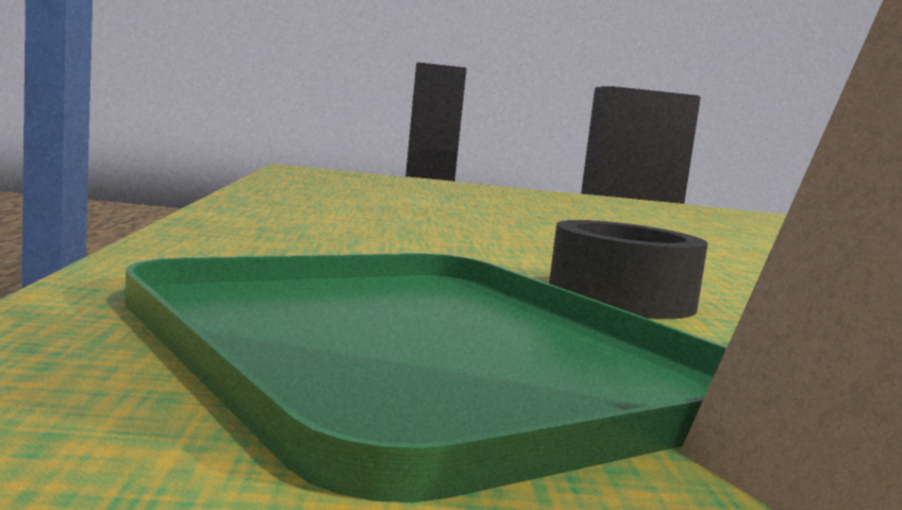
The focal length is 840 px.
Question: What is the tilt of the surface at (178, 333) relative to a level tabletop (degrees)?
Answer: 90 deg.

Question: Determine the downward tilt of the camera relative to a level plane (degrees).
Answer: 10 deg.

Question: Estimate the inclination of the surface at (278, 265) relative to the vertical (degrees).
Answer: 0 deg.

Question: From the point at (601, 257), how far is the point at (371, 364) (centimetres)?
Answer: 21 cm.

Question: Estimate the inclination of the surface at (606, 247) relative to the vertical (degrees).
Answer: 0 deg.

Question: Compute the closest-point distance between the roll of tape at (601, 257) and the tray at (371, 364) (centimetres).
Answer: 3 cm.

